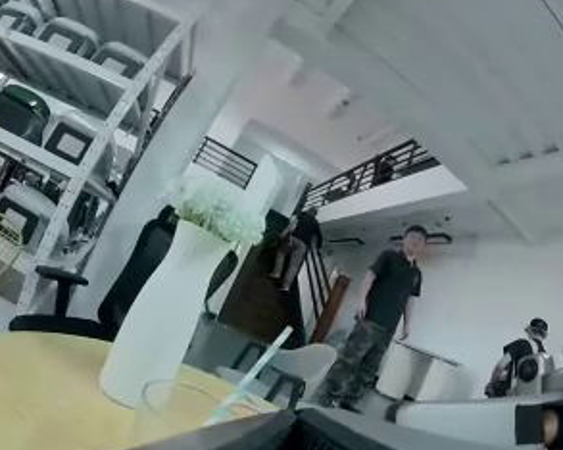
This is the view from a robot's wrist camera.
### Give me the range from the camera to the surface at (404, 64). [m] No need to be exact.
2.1

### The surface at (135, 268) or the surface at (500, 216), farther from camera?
surface at (500, 216)

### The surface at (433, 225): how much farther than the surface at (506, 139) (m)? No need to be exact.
2.0

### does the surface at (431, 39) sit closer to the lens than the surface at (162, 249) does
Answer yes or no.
No.

